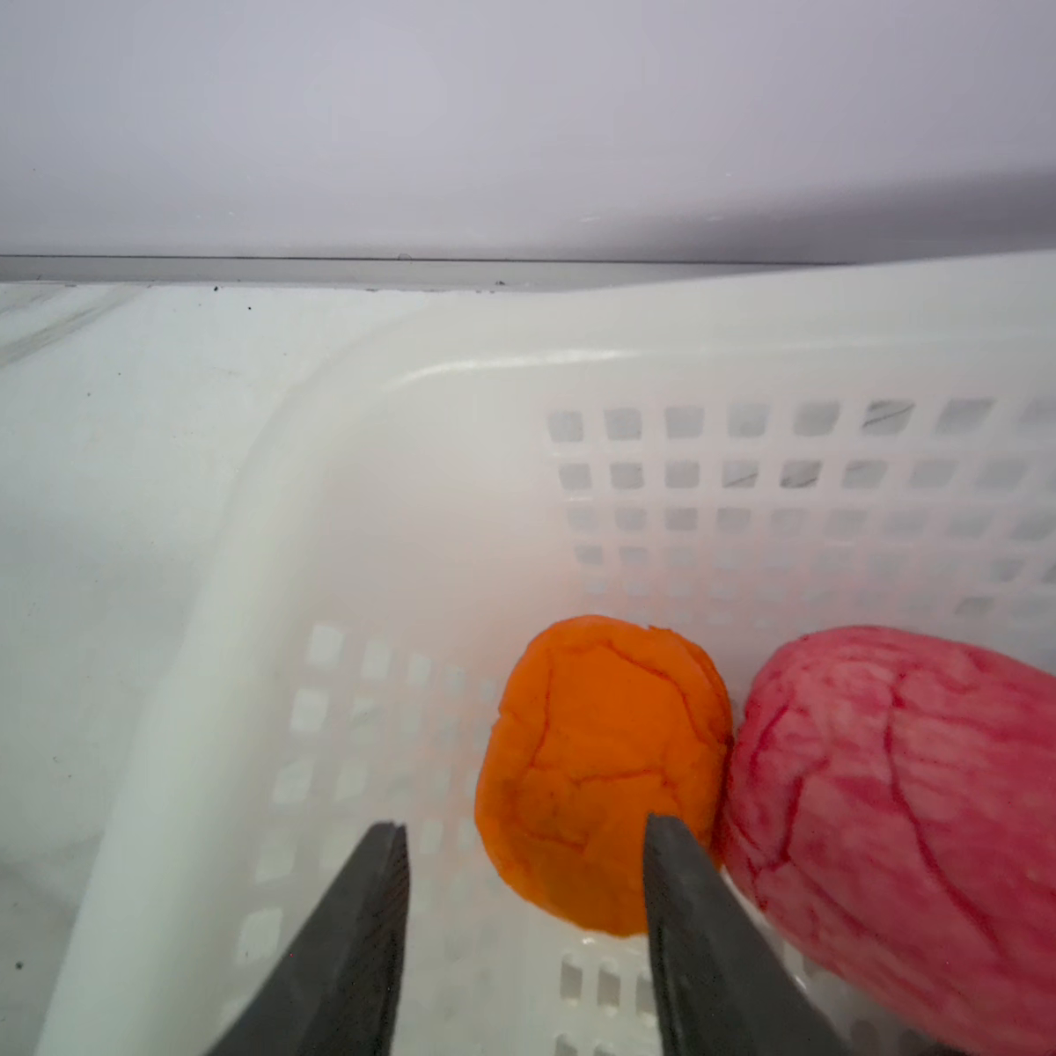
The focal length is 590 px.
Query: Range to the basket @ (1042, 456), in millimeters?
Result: approx. 97 mm
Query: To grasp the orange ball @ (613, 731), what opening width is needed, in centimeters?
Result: approx. 4.7 cm
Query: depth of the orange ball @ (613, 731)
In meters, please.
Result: approx. 0.116 m
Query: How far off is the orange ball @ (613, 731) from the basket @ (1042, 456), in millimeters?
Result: approx. 85 mm
